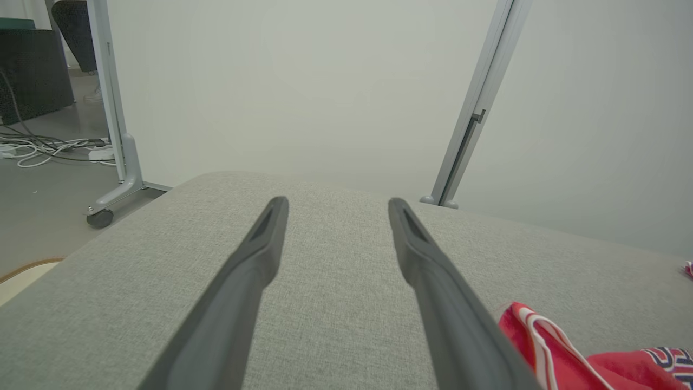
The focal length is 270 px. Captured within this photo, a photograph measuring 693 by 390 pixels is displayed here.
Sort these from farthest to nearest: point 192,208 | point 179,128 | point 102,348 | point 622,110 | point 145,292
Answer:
point 179,128, point 622,110, point 192,208, point 145,292, point 102,348

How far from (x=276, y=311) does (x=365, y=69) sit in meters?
0.607

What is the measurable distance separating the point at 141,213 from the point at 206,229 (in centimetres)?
11.4

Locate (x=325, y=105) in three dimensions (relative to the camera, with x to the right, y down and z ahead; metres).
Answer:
(-0.055, -0.219, 0.726)

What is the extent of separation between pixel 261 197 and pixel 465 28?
22.93 inches

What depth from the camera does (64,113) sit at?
1714mm

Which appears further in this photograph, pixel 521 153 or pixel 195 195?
pixel 521 153

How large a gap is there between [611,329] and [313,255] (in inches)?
12.51

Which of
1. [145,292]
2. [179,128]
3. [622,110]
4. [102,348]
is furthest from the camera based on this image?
[179,128]

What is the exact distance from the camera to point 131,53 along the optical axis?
757 millimetres

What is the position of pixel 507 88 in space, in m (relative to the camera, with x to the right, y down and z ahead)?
(0.394, -0.238, 0.639)

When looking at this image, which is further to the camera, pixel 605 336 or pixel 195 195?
pixel 195 195

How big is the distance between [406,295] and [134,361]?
0.226 metres

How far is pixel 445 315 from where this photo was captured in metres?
0.062

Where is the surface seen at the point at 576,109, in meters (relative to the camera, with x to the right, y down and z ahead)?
(0.564, -0.186, 0.630)

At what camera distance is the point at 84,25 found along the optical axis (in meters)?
1.352

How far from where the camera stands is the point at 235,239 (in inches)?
12.00

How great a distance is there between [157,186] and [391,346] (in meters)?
1.052

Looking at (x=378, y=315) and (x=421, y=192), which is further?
(x=421, y=192)

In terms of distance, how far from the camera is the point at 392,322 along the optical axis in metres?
0.234

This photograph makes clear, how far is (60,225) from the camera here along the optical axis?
0.822 meters

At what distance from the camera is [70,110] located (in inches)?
69.45

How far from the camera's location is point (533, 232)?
1.428 feet
